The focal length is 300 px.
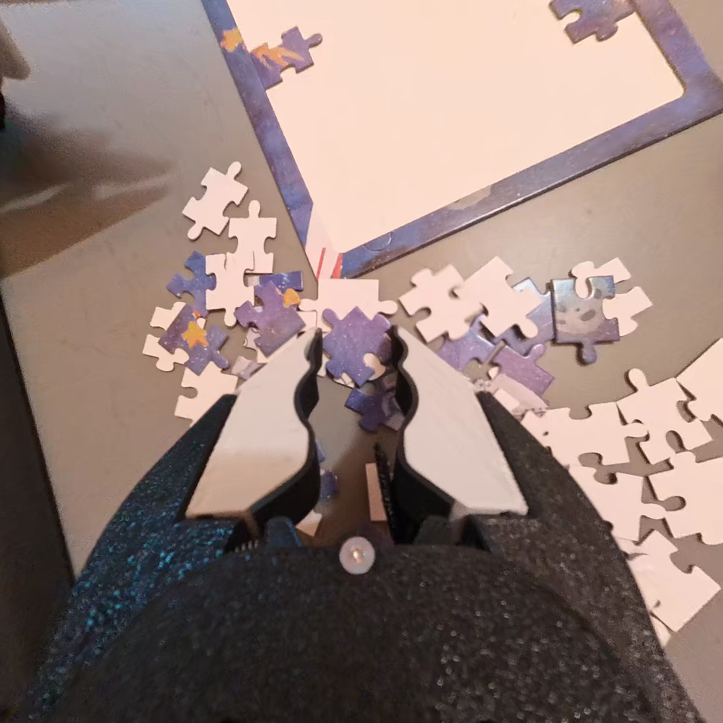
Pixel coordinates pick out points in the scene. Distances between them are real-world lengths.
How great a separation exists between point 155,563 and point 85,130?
26.1 cm

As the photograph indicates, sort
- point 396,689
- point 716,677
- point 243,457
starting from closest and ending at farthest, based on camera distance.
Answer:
1. point 396,689
2. point 243,457
3. point 716,677

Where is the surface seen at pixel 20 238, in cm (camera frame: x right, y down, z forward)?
(-21.0, -7.6, 18.7)

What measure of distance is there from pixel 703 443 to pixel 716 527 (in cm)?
3.5

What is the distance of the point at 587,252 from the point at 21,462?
31.1 cm

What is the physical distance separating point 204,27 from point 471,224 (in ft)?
0.666

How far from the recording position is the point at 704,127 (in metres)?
0.146

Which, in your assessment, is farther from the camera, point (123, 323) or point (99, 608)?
point (123, 323)

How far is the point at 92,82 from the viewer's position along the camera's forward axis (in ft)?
0.624

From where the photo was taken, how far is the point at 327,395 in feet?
0.513

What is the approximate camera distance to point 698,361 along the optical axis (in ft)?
0.445

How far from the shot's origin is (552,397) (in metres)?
0.144

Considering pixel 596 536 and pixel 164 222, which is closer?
pixel 596 536

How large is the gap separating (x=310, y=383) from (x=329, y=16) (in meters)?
0.218

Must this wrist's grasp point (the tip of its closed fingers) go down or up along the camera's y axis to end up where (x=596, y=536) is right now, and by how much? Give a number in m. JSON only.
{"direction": "down", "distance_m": 0.049}

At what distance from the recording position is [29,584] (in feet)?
0.495

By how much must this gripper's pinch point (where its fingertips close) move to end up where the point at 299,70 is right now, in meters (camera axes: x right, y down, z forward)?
(-0.035, -0.151, 0.021)

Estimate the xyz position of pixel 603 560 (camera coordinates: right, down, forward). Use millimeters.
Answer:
(43, 36, 54)

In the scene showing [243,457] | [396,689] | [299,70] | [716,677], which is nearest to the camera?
[396,689]

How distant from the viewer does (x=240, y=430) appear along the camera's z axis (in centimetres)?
8.1

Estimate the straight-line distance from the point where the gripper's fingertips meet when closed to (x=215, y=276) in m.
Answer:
0.088

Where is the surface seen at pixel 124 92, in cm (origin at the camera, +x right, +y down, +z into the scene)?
(-14.6, -16.6, 18.7)

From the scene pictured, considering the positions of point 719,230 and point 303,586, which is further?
point 719,230

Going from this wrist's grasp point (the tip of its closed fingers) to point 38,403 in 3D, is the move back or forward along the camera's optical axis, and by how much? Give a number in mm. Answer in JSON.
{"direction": "forward", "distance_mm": 23}

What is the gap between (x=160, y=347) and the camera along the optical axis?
0.169 meters

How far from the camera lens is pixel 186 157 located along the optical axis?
178mm

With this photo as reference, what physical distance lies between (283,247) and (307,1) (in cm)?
14.7
